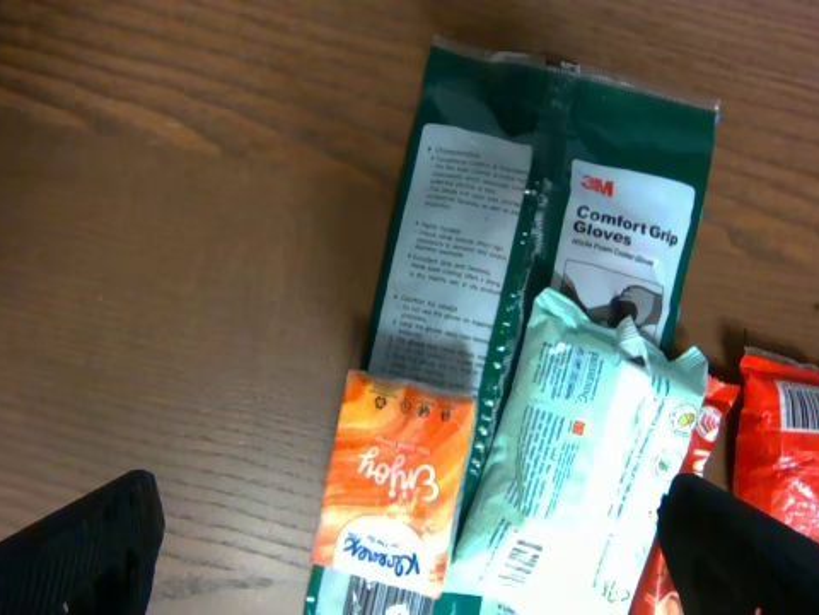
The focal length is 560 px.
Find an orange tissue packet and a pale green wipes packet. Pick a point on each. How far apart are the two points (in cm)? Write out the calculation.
Orange tissue packet: pixel (396, 470), depth: about 20.2 cm
Pale green wipes packet: pixel (604, 400), depth: about 21.1 cm
Offset in the image plane: about 8.3 cm
Depth offset = 21.1 - 20.2 = 0.9 cm
Total distance = sqrt(offset in the image plane^2 + depth offset^2) = sqrt(8.3^2 + 0.9^2) = 8.3 cm
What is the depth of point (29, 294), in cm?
24.1
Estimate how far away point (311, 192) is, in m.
0.250
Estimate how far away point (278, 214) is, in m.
0.249
